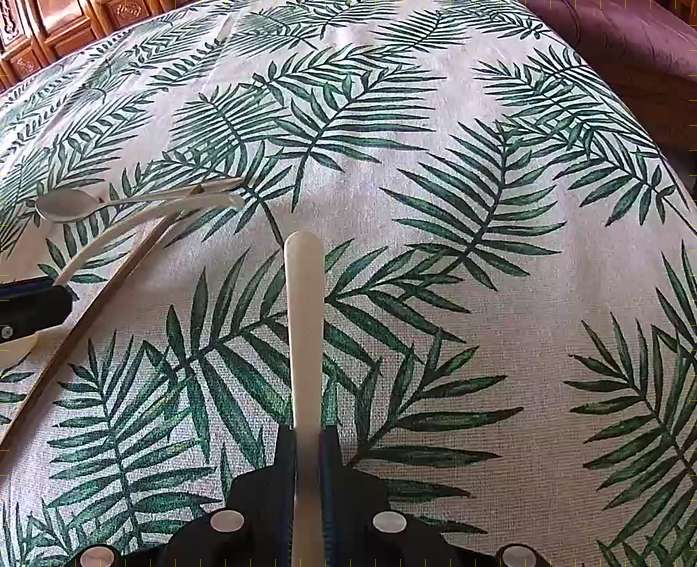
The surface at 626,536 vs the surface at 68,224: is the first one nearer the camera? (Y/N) Y
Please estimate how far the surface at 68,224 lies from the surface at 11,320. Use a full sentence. Measured point to point, the surface at 68,224 and the surface at 11,320 are 0.118 meters apart.
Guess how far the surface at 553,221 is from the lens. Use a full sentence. By my estimate, the surface at 553,221 is 0.166 meters from the camera.
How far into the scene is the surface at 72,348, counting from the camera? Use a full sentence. Relative to the camera, the surface at 72,348 sits at a depth of 0.160 meters.
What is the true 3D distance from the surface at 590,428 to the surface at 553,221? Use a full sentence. The surface at 590,428 and the surface at 553,221 sit about 0.090 meters from each other.
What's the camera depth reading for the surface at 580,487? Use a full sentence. The surface at 580,487 appears at a camera distance of 0.104 meters.
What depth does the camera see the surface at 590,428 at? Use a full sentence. From the viewpoint of this photo, the surface at 590,428 is 0.115 meters away.
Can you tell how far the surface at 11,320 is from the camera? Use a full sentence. Along the camera's viewing axis, the surface at 11,320 is 0.122 meters out.
